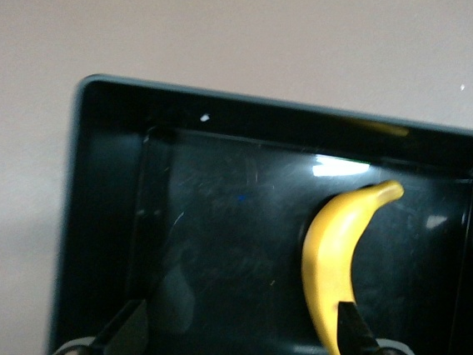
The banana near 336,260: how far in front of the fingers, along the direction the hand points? 8.9 centimetres
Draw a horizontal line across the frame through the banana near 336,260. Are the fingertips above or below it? below
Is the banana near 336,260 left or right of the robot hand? right
